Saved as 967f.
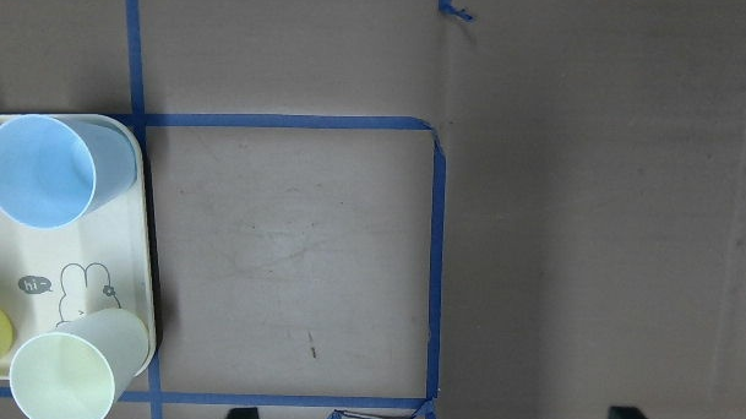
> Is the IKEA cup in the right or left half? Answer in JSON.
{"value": "left"}
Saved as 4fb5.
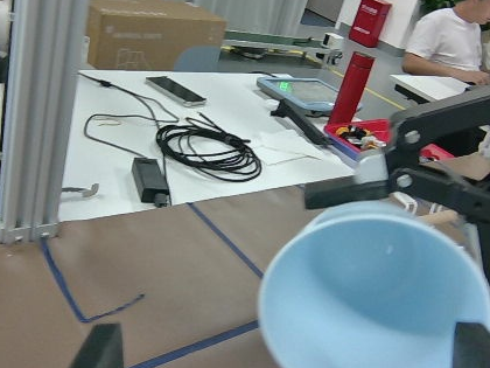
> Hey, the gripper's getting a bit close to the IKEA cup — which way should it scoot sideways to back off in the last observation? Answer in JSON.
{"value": "left"}
